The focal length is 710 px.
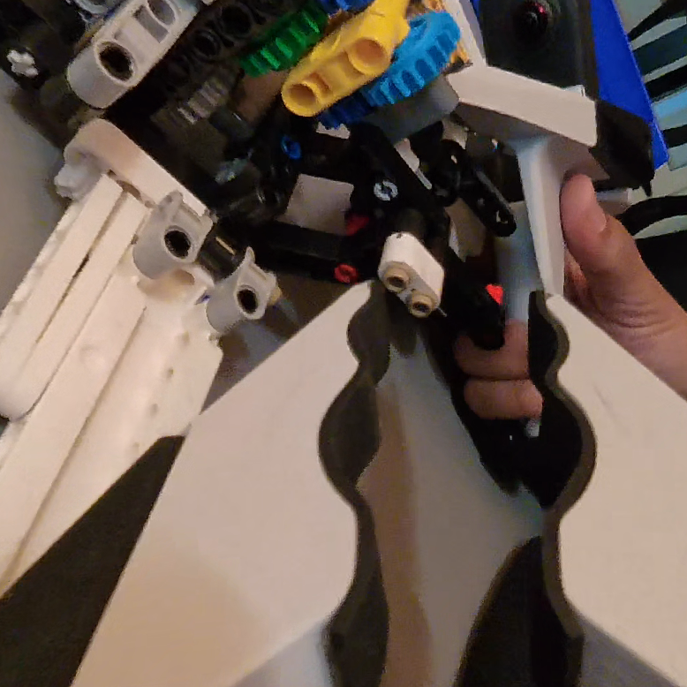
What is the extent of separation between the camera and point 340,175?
160 mm

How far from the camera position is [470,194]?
0.559 ft

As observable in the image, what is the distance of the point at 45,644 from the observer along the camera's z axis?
74 mm

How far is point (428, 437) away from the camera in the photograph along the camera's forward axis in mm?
243

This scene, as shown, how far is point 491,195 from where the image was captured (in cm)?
16.8

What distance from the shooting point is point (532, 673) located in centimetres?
20.1
